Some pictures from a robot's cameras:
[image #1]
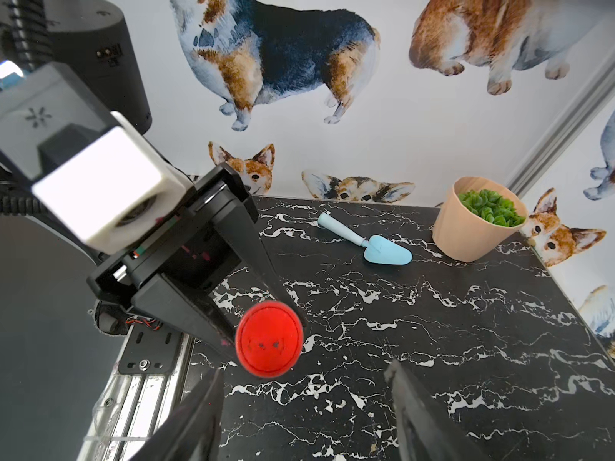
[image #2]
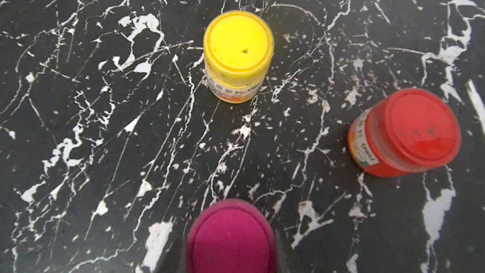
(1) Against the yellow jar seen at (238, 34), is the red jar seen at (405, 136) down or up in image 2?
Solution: Down.
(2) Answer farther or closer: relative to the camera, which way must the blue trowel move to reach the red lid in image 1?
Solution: Closer.
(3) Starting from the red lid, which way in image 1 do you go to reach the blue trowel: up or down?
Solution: Up.
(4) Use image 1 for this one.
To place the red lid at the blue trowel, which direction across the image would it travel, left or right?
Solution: Right.
